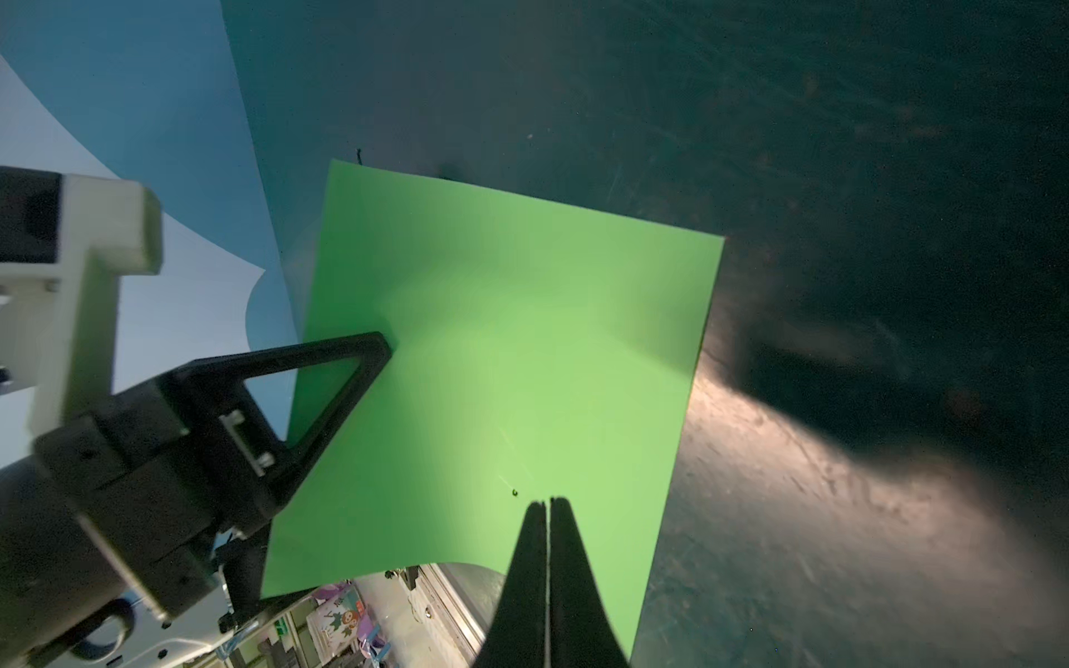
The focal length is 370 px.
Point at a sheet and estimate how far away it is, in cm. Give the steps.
Position in the image: (493, 347)
Endpoints: (466, 563), (528, 197)
Size in the image = √((528 − 466)² + (563 − 197)²) = 371 px
True size ≈ 17.6 cm
Distance = focal length × true size / size in the image = 370 × 17.6 / 371 = 17.6 cm
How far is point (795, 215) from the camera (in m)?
0.085
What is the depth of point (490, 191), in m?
0.157
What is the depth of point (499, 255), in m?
0.156
